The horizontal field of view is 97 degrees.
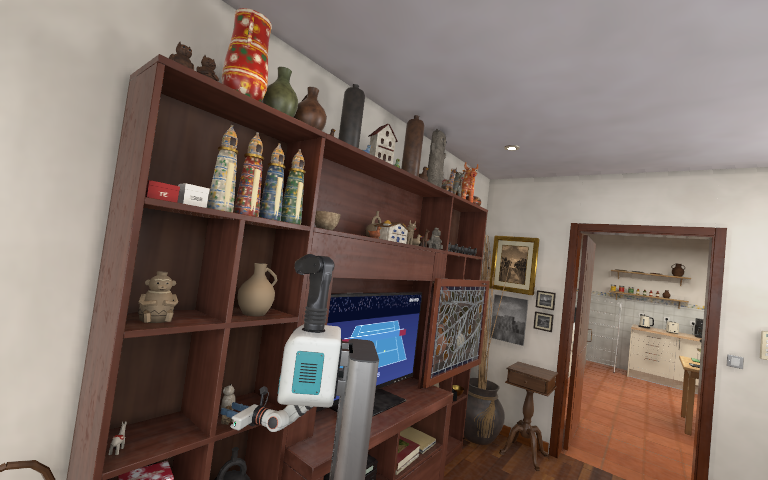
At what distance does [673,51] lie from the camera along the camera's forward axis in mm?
1428

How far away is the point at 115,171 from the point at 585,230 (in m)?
3.469

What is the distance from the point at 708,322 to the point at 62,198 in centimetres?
392.0

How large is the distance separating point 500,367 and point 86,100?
372.2 centimetres

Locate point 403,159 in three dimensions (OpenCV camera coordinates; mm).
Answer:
(131, -541, 2297)

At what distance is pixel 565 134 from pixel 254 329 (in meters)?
2.346

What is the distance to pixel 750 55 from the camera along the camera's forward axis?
1.397 meters

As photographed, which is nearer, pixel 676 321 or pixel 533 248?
pixel 533 248

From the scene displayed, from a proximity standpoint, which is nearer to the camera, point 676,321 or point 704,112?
point 704,112

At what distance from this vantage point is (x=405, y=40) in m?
1.569

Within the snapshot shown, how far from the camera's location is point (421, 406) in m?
2.128

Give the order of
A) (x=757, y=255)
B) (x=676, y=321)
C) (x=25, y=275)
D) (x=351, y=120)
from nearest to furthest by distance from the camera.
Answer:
(x=25, y=275) → (x=351, y=120) → (x=757, y=255) → (x=676, y=321)

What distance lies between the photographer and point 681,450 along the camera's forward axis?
359.5cm

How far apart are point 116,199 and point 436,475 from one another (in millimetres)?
2419

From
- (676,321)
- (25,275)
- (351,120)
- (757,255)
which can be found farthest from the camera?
(676,321)

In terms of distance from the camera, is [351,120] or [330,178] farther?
[330,178]

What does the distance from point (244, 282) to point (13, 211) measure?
72.3 centimetres

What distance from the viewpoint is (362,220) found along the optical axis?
221.1 cm

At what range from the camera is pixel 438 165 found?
2520mm

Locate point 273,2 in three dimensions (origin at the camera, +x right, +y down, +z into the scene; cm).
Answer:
(-46.1, -99.0, 142.5)

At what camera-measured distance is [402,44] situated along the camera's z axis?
1.601 m

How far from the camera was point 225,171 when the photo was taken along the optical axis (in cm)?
125.4

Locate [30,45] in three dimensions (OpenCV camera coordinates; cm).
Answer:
(-106.1, -58.4, 102.6)
